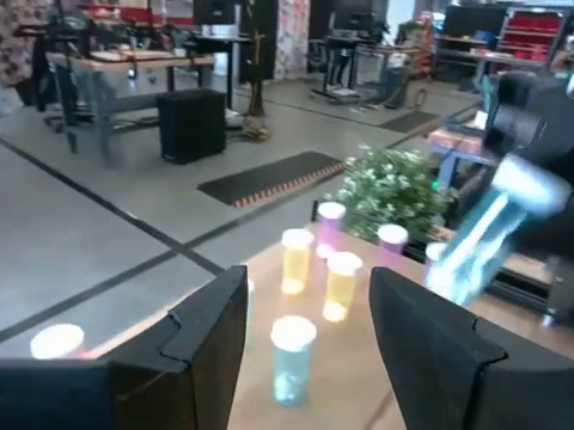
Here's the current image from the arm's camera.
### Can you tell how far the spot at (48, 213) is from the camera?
2.42 m

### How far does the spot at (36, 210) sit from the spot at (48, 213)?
0.09 m

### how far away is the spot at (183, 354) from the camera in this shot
0.06 m

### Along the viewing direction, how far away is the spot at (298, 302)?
0.36 m

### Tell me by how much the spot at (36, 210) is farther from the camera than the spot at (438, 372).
2.37 m

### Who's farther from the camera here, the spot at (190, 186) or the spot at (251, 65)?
The spot at (251, 65)

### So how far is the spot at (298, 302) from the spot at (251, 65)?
4.47 m

